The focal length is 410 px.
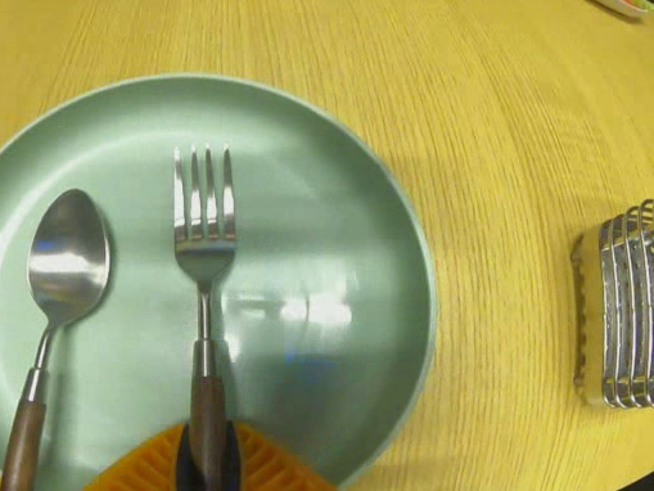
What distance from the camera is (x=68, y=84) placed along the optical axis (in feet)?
0.611

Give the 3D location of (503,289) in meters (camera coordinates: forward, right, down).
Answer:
(0.174, 0.081, 0.021)

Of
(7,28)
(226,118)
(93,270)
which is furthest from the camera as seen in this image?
(7,28)

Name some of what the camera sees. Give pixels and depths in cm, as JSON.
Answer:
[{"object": "spoon", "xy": [66, 267], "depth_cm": 14.5}, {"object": "round wooden table", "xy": [406, 32], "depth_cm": 22.9}, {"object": "fork", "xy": [204, 230], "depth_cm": 15.8}, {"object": "pale green plate", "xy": [356, 172], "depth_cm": 16.2}]

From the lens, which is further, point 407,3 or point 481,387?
point 407,3

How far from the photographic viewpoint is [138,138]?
0.168m

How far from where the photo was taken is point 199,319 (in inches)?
5.73

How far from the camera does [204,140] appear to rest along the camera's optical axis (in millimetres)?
172

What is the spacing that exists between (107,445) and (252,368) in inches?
2.77

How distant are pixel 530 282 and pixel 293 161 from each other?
126 mm

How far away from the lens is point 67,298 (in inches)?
5.57

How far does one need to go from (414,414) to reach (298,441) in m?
0.048

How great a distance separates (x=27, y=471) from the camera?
9.3cm

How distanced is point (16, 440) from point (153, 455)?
5.5cm

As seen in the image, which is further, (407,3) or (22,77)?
(407,3)

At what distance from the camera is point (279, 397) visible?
147 mm

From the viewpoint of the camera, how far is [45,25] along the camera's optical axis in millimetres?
205

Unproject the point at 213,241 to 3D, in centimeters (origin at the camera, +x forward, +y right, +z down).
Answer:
(15.7, -4.4, -0.2)
